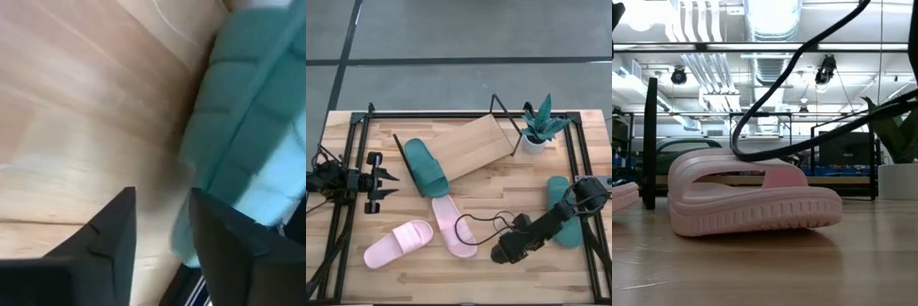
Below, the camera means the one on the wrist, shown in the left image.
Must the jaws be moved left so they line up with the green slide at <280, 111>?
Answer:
No
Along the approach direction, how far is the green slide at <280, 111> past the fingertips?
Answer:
Approx. 7mm
